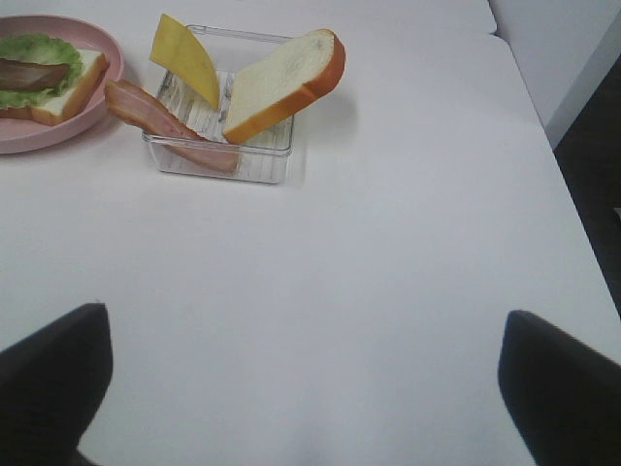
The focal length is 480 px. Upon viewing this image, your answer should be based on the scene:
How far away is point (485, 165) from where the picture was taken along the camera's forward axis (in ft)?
1.64

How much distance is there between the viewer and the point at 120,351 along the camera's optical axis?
34.7 cm

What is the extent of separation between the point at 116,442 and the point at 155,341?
0.07m

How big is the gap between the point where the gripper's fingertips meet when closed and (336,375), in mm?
243

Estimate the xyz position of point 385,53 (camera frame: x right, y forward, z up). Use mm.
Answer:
(95, 613, 204)

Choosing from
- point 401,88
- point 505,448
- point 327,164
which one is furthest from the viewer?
point 401,88

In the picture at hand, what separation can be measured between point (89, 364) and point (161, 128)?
345mm

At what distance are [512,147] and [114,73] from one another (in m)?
0.43

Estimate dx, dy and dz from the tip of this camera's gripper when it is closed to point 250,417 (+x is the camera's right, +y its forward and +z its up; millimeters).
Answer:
(-40, 205, -104)

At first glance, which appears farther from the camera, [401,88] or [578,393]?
[401,88]

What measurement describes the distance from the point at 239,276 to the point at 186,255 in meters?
0.05

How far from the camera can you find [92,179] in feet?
1.46

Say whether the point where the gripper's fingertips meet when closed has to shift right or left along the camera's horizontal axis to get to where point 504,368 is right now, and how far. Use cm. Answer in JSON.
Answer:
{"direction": "right", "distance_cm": 4.7}

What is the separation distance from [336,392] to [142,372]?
136 millimetres

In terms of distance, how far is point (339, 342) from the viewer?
364mm

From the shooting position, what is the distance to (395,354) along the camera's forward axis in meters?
0.36

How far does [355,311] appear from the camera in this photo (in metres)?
0.38

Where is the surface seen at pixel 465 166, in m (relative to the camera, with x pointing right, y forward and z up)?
(0.158, 0.495, 0.050)

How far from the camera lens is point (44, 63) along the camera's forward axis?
49.3 cm

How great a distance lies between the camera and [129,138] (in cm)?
48.3

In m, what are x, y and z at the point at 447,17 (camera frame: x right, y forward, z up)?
(0.191, 0.678, 0.274)

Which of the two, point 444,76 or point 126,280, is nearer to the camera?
point 126,280

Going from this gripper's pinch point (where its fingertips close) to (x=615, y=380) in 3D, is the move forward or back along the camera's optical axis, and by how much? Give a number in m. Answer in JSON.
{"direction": "back", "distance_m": 0.033}

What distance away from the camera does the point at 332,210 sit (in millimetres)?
446

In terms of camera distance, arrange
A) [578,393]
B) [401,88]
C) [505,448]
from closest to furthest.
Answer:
[578,393] < [505,448] < [401,88]

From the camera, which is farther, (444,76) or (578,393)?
(444,76)

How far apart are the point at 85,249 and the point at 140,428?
154mm
